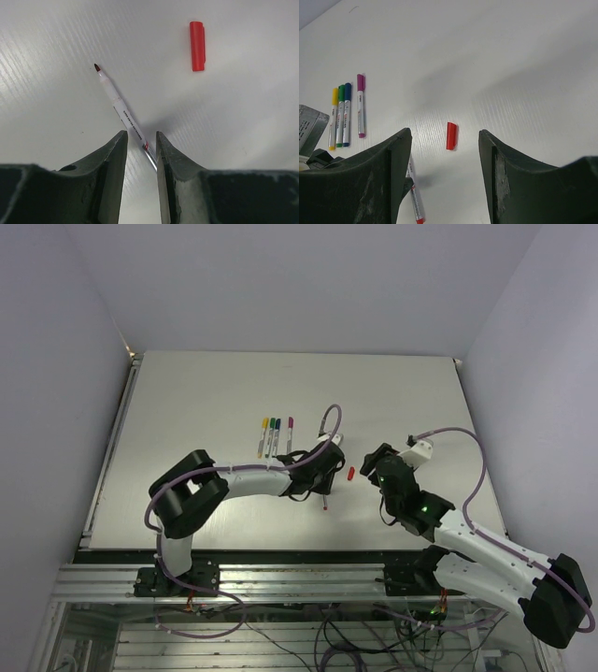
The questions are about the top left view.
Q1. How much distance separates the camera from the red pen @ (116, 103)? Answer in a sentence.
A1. Relative to the camera, the red pen @ (116, 103) sits at a depth of 163 millimeters.

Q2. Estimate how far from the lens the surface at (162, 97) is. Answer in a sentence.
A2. The z-distance from the camera to the surface at (162, 97) is 170 millimeters.

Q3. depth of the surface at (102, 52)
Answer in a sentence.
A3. Seen from the camera, the surface at (102, 52) lies at a depth of 154 millimeters.

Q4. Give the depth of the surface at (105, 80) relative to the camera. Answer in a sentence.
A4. Measured from the camera, the surface at (105, 80) is 157 millimeters away.

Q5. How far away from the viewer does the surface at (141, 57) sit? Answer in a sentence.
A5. From the lens, the surface at (141, 57) is about 160 millimeters away.

